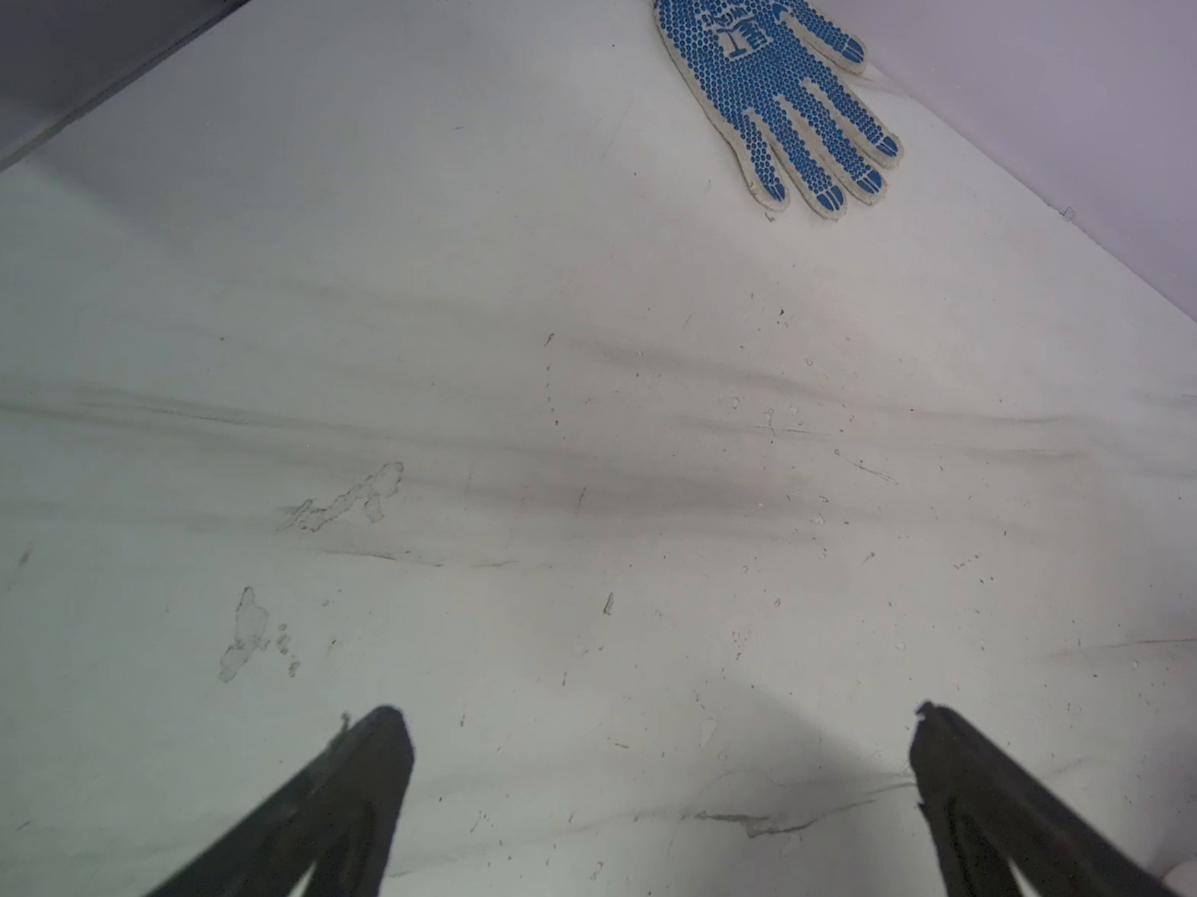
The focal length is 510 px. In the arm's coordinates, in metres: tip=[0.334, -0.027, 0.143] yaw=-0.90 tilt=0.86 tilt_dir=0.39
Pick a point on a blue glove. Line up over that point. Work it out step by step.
Blue glove: at (745, 46)
Where the gripper would land: (574, 685)
Error right in the image ~ 0.085 m
Error up in the image ~ 0.352 m
Image right, in the arm's axes = (cos(yaw), sin(yaw)) = (cos(-0.90), sin(-0.90)) = (0.622, -0.783)
Image up, in the arm's axes = (-sin(yaw), cos(yaw)) = (0.783, 0.622)
Move = error right * image right + error up * image up = 0.085 * (0.622, -0.783) + 0.352 * (0.783, 0.622) = (0.328, 0.152) m
Goal = tip + move = (0.334, -0.027) + (0.328, 0.152) = (0.662, 0.125) m
Length of the move = sqrt(0.328**2 + 0.152**2) = 0.362 m
Lined up to begin with (within 0.02 m)? 0.362 >= 0.02, so no
